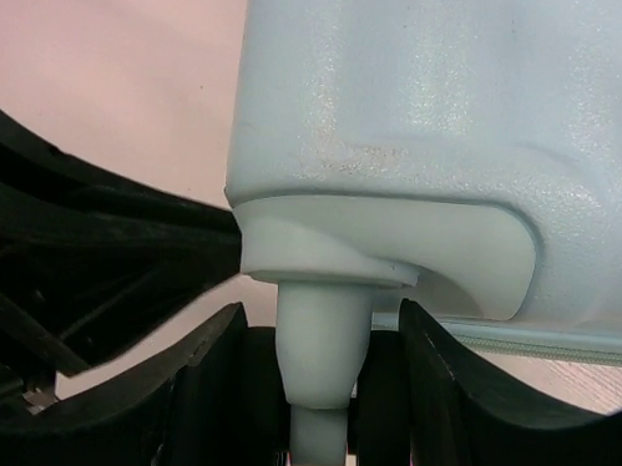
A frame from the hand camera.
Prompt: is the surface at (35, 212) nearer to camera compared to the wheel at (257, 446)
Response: No.

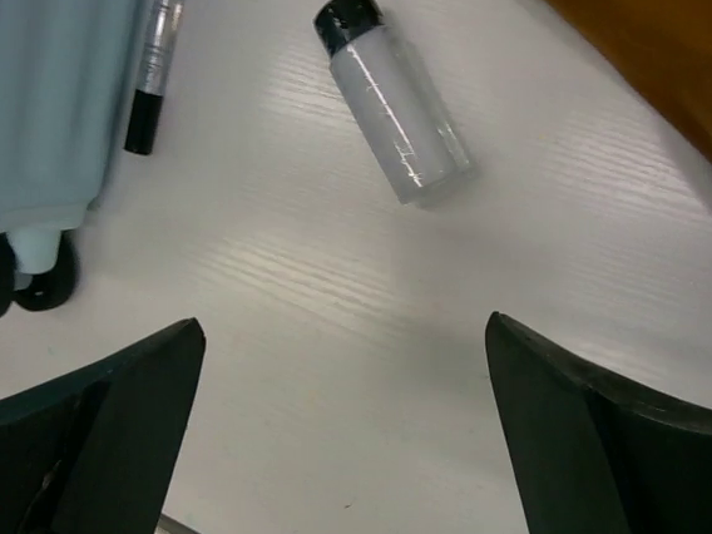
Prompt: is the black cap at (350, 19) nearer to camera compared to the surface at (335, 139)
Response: Yes.

